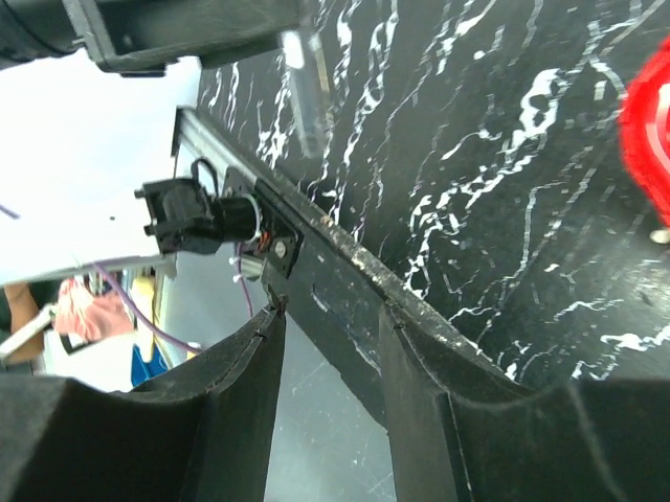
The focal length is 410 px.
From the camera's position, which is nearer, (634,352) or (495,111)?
(634,352)

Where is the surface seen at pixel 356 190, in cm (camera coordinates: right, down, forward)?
(2.1, -6.5, 41.5)

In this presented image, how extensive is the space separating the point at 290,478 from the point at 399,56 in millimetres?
556

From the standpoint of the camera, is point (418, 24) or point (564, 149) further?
point (418, 24)

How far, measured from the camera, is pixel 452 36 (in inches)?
12.41

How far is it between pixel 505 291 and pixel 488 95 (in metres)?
0.145

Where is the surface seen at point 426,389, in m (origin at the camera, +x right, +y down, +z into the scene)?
(0.016, 0.024, 0.074)

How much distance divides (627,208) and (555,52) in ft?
0.360

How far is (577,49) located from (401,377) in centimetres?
25.7

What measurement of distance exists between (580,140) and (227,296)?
0.546m

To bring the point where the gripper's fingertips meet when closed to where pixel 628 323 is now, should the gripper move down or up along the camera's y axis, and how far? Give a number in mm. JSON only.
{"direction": "down", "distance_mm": 22}

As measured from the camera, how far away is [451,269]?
1.117 feet

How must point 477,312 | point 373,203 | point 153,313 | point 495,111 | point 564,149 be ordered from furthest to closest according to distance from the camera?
point 153,313
point 373,203
point 477,312
point 495,111
point 564,149

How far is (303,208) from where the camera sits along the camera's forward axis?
488mm

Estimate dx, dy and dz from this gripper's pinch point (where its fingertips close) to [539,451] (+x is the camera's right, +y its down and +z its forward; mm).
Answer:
(22, 0, -109)

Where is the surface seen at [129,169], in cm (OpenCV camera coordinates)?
(-37.2, -15.4, 73.5)

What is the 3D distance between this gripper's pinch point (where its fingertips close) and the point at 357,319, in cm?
29.5

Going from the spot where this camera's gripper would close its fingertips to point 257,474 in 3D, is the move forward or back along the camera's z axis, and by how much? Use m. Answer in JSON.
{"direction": "back", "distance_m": 0.051}

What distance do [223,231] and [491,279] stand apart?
325 millimetres

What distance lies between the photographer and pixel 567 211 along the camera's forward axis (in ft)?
0.876

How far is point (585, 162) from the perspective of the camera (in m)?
0.256

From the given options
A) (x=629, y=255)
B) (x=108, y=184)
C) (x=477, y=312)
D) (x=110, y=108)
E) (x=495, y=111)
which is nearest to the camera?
(x=629, y=255)

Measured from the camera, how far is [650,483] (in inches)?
1.17

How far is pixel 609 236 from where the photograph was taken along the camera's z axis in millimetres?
251

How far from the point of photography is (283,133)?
1.643ft

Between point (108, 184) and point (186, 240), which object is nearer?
point (186, 240)

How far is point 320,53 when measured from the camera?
43.2 centimetres
